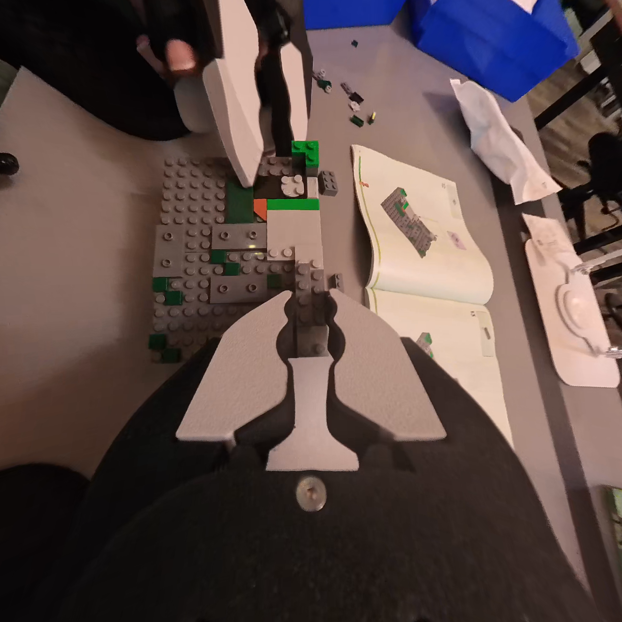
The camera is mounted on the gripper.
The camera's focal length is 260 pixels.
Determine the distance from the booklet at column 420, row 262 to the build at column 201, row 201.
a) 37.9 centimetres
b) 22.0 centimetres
b)
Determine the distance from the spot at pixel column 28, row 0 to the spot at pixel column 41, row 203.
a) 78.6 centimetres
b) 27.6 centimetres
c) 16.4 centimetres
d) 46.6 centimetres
c)
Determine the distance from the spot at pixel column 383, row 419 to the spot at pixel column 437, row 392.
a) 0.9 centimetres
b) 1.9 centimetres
b)
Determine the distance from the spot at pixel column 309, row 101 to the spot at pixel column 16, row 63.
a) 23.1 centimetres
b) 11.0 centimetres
a)
